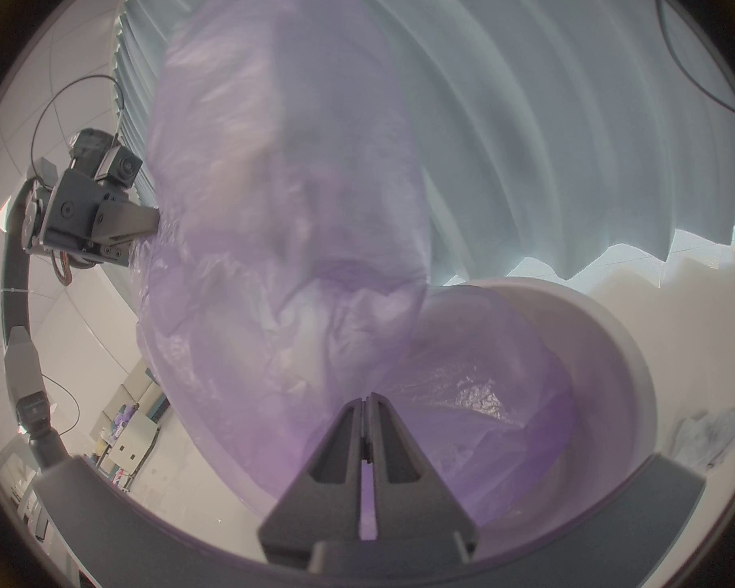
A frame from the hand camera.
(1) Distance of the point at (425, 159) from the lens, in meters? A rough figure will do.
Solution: 0.32 m
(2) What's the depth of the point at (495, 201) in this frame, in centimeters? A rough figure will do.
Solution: 36 cm
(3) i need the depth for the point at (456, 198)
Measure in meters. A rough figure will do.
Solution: 0.35 m
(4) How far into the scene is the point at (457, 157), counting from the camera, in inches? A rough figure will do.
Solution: 13 in
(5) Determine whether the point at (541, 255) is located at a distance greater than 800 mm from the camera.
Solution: no
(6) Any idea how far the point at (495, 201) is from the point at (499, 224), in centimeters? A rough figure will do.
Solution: 5 cm
